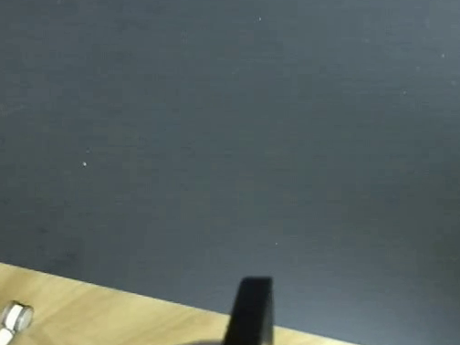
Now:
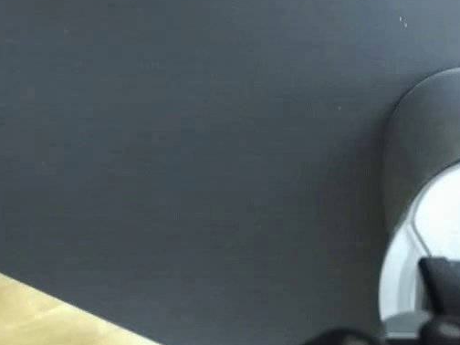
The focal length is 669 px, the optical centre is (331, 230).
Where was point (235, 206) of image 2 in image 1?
[430, 249]
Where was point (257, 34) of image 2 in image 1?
[432, 126]
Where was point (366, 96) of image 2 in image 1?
out of view
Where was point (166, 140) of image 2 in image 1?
[369, 212]
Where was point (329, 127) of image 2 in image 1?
out of view
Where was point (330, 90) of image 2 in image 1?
out of view
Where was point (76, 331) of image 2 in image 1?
hidden
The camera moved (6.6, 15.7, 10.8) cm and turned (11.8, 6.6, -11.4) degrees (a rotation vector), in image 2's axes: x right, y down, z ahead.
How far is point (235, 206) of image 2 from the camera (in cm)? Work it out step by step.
In image 1: (430, 249)
Lens distortion: small
With the camera's turn undone = (430, 249) rotated by (-11.8, -6.6, 11.4) degrees = (335, 400)
Shift in y = 400 - 206 = 194 px
Pixels from centre = 400 - 230 = 170 px
Depth = (focal length * move down - pixels from centre * move ahead) / shift = (669 * 15.7 - 170 * 10.8) / 194 = (10503.3 - 1836) / 194 = 8667.3 / 194 = 44.7 cm
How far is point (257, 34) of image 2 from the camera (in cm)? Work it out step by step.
In image 1: (432, 126)
Lens distortion: small
With the camera's turn undone = (432, 126) rotated by (-11.8, -6.6, 11.4) degrees = (359, 278)
Shift in y = 278 - 34 = 244 px
Pixels from centre = 278 - 230 = 48 px
Depth = (focal length * move down - pixels from centre * move ahead) / shift = (669 * 15.7 - 48 * 10.8) / 244 = (10503.3 - 518.4) / 244 = 9984.9 / 244 = 40.9 cm
